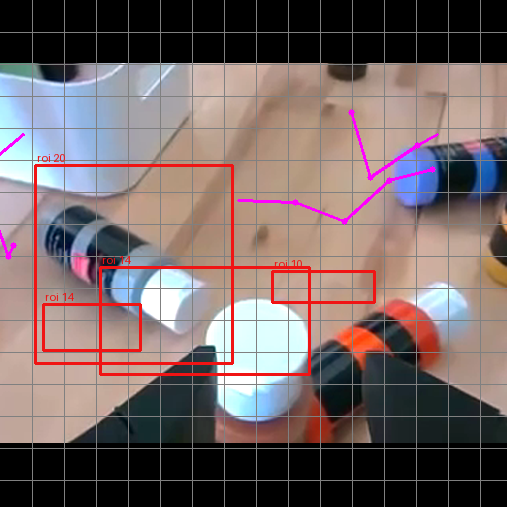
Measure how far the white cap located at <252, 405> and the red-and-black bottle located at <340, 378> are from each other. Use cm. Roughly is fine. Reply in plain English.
Straight-line distance, the white cap located at <252, 405> to the red-and-black bottle located at <340, 378>: 7 cm.

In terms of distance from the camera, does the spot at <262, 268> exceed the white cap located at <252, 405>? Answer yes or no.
Yes

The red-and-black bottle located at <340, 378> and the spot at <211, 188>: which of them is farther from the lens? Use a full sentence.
Of the red-and-black bottle located at <340, 378> and the spot at <211, 188>, the more remote from the camera is the spot at <211, 188>.

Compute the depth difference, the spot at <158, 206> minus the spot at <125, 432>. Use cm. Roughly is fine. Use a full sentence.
The distance from the camera to the spot at <158, 206> minus the distance to the spot at <125, 432> comes out to 25 cm.

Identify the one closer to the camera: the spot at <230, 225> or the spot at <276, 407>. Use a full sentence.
Comparing how far the spot at <230, 225> and the spot at <276, 407> are from the camera, the nearer is the spot at <276, 407>.

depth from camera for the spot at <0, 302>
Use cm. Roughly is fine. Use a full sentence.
The spot at <0, 302> is at a depth of 27 cm.

